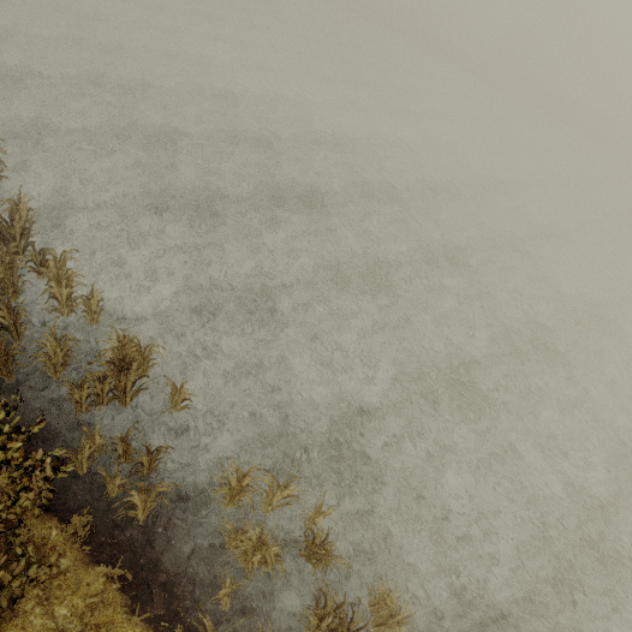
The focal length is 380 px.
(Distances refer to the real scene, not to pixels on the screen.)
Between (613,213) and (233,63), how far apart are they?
2994 centimetres

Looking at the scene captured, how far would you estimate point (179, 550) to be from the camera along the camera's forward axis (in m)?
7.44

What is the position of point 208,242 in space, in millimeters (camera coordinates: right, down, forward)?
(-3789, -2618, 13340)

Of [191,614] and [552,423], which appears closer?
[191,614]

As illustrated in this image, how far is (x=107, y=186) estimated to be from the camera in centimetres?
1362

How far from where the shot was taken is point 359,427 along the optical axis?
10463 millimetres

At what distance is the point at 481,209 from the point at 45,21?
27548 mm

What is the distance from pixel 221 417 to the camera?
9.44 meters

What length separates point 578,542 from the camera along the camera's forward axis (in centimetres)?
1028

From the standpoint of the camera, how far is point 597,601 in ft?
31.0

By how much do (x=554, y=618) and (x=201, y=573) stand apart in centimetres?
783

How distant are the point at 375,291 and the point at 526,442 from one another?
6.80 m

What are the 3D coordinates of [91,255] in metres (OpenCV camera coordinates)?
(-6.78, -1.85, 11.45)

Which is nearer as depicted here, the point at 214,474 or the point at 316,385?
the point at 214,474

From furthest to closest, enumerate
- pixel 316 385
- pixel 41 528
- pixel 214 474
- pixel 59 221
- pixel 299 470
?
pixel 59 221
pixel 316 385
pixel 299 470
pixel 214 474
pixel 41 528

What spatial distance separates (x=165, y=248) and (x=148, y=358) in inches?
196

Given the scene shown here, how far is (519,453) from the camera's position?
455 inches

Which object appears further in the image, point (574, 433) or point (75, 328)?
point (574, 433)

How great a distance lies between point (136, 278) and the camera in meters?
11.4

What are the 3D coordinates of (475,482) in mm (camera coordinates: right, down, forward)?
(4218, 4399, 10469)

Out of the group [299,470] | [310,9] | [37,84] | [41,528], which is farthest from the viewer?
[310,9]

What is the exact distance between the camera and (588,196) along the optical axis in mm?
29714
